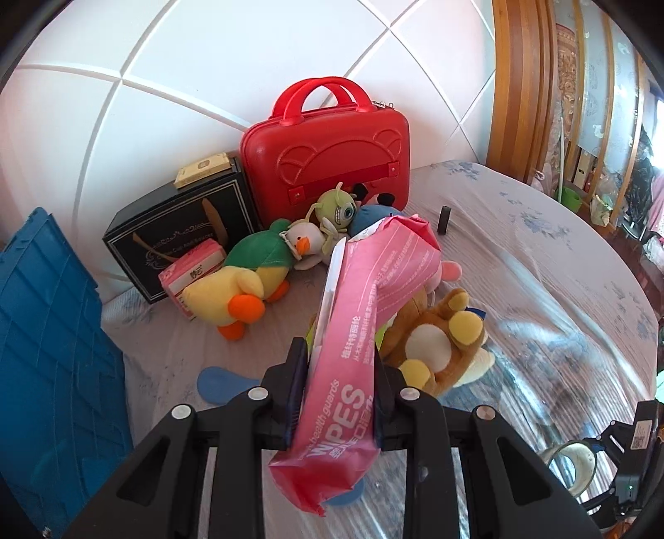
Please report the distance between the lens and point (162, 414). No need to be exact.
27cm
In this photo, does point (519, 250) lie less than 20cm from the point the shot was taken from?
no
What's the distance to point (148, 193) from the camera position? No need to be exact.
38cm
